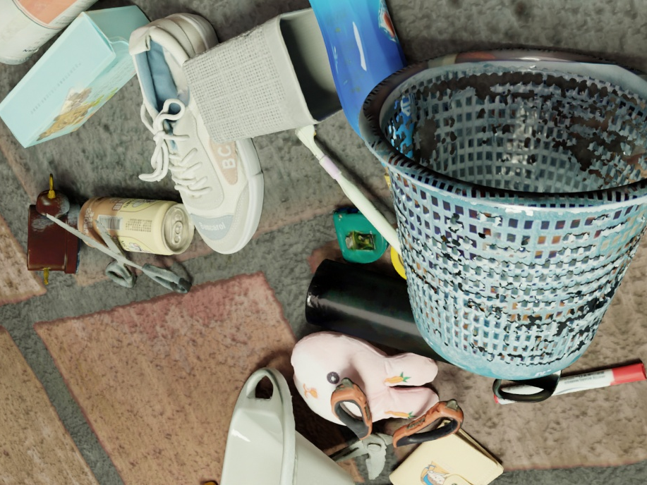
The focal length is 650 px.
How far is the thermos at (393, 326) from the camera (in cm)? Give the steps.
Edges: (309, 285), (558, 379)
Real span across the line of sight ≈ 25.6 cm
Apparent span = √((558 − 309)² + (379 − 285)²) = 266 px
Depth = focal length × real span ÷ apparent span = 650 × 25.6 ÷ 266 = 62.6 cm
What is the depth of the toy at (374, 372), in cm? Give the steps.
Edges: (290, 360), (439, 400)
Real span across the line of sight ≈ 16.4 cm
Apparent span = √((439 − 290)² + (400 − 360)²) = 154 px
Depth = focal length × real span ÷ apparent span = 650 × 16.4 ÷ 154 = 69.2 cm
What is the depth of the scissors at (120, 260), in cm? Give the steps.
Edges: (47, 214), (174, 292)
Real span across the line of sight ≈ 16.4 cm
Apparent span = √((174 − 47)² + (292 − 214)²) = 149 px
Depth = focal length × real span ÷ apparent span = 650 × 16.4 ÷ 149 = 71.5 cm
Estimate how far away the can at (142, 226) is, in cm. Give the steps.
Edges: (78, 219), (194, 231)
Real span across the line of sight ≈ 12.8 cm
Apparent span = √((194 − 78)² + (231 − 219)²) = 117 px
Depth = focal length × real span ÷ apparent span = 650 × 12.8 ÷ 117 = 71.1 cm
